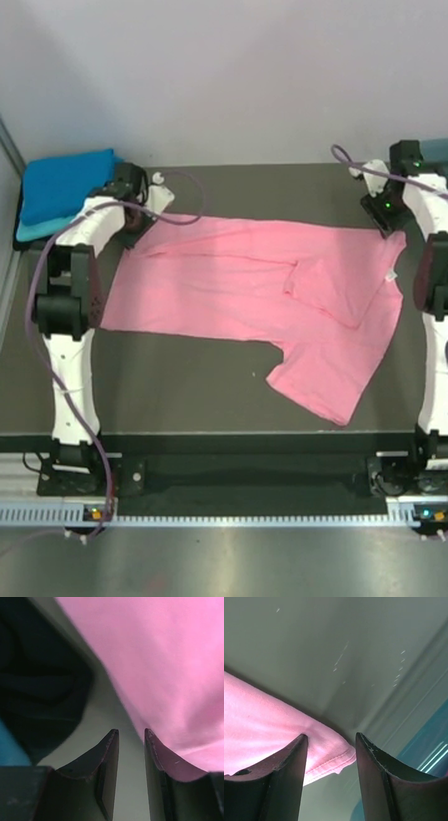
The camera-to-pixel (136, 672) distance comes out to 13 cm.
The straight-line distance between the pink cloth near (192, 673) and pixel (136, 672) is 4 cm.
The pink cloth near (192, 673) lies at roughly 12 cm from the camera.
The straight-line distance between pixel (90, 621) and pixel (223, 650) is 8 cm.
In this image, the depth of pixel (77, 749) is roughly 21 cm.
